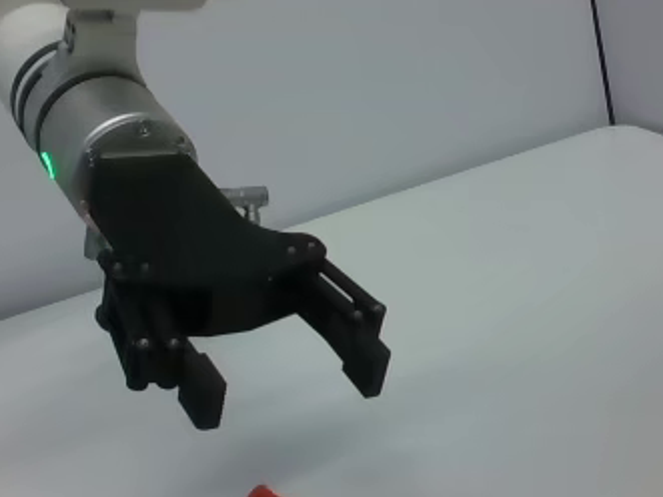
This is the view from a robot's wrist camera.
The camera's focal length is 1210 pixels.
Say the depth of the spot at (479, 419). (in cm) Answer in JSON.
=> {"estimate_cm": 61.0}
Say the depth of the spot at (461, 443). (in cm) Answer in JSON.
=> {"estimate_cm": 59.3}
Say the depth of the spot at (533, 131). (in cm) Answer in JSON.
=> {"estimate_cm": 102.6}
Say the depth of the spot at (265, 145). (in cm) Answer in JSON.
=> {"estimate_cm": 95.5}
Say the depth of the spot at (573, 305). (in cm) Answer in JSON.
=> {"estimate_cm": 71.1}
